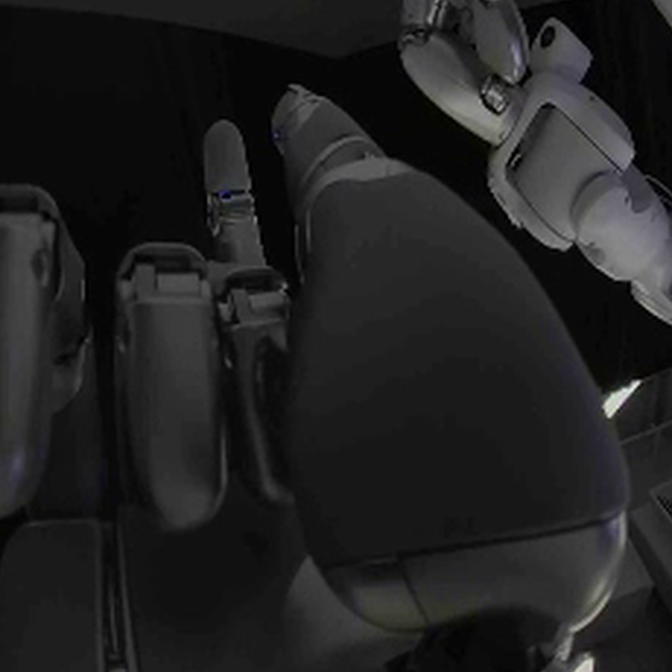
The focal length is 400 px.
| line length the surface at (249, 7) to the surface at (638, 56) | 1.249 metres. |
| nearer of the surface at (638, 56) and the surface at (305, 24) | The surface at (305, 24). |
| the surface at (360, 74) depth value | 0.952 metres. |
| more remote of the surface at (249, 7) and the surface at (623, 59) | The surface at (623, 59). |
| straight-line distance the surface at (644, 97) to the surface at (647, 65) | 0.088 metres. |
